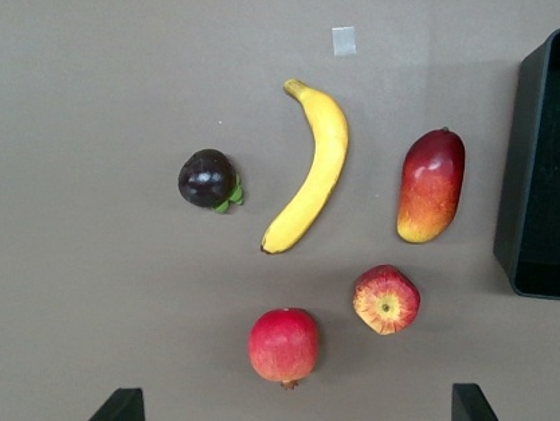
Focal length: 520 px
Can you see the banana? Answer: yes
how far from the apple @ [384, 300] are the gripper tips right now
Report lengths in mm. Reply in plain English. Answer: I'd put it at 375mm.
